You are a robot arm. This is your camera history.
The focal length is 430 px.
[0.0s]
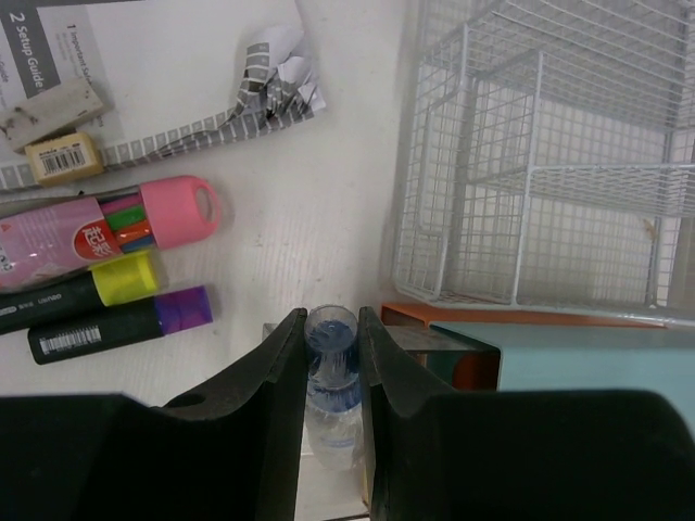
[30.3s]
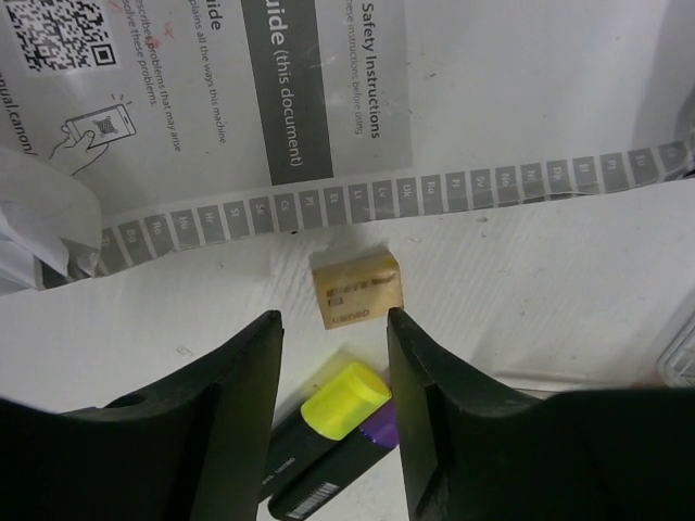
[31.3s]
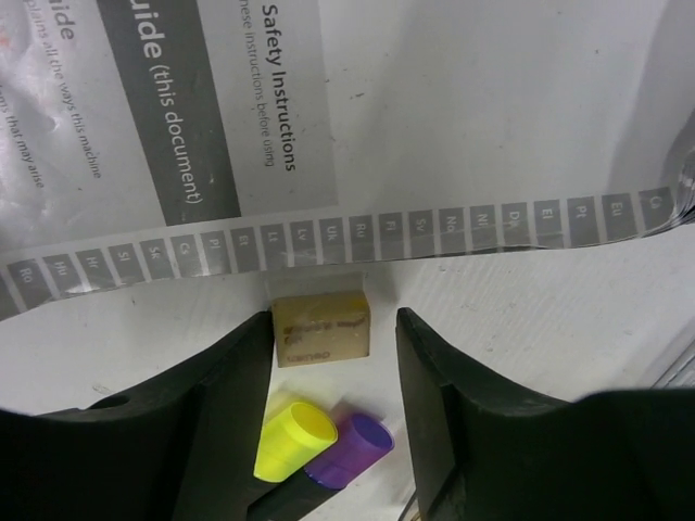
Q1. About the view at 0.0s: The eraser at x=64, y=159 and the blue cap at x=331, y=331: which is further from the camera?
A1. the eraser

